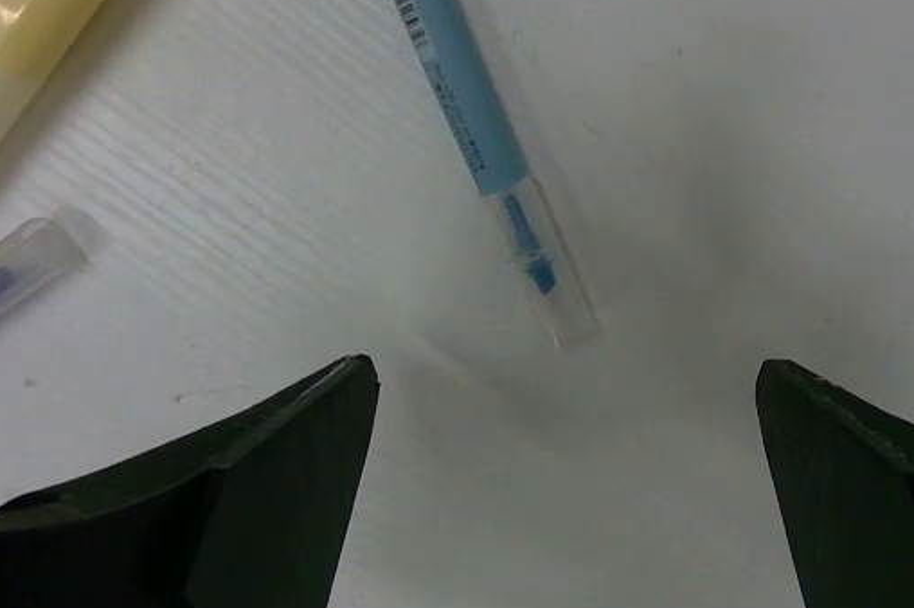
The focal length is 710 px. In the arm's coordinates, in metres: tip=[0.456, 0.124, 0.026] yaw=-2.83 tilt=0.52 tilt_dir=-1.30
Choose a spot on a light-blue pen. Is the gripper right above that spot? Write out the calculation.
Light-blue pen: pixel (443, 78)
Where the gripper would land: (562, 333)
Error right in the picture ≈ -0.024 m
Error up in the picture ≈ 0.059 m
Picture right, in the arm's axes = (cos(yaw), sin(yaw)) = (cos(-2.83), sin(-2.83)) = (-0.952, -0.307)
Picture up, in the arm's axes = (-sin(yaw), cos(yaw)) = (0.307, -0.952)
Move = error right × picture right + error up × picture up = -0.024 × (-0.952, -0.307) + 0.059 × (0.307, -0.952) = (0.041, -0.049) m
Target = tip + move = (0.456, 0.124) + (0.041, -0.049) = (0.497, 0.075) m
Distance to move = √(0.041² + (-0.049)²) = 0.064 m
Lined up (within 0.02 m)? 0.064 ≥ 0.02, so no
